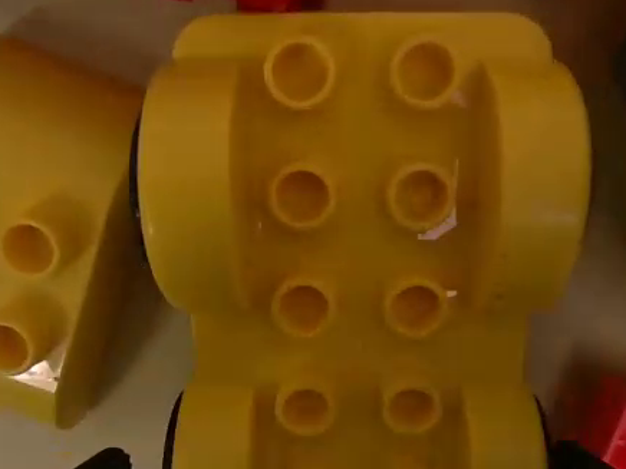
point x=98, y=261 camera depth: 87 millimetres
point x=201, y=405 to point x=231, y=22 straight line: 54 millimetres
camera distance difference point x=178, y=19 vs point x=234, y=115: 25 millimetres
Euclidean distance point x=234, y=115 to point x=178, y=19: 35 millimetres
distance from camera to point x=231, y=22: 79 millimetres
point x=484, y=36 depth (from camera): 77 millimetres
